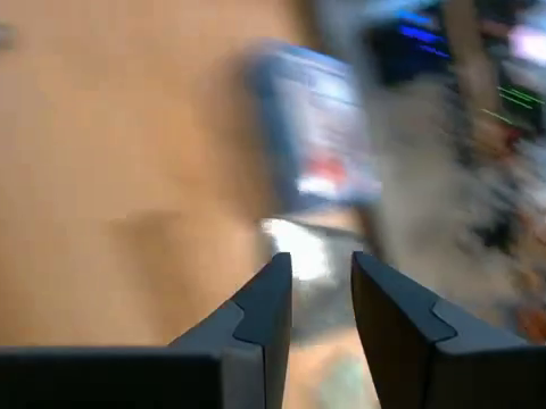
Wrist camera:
- How far does the surface at x=253, y=82 lie from the point of view of this shot (cm)?
- 32.5 cm
- How far does the surface at x=308, y=31 lie from the point of view of this shot (cm)?
- 46.0 cm
- How far does the surface at x=274, y=197 lie from the point of view of this shot (cm)?
- 33.3 cm
- How far does the surface at x=329, y=169 lie from the point of view of this shot (cm)?
- 35.4 cm
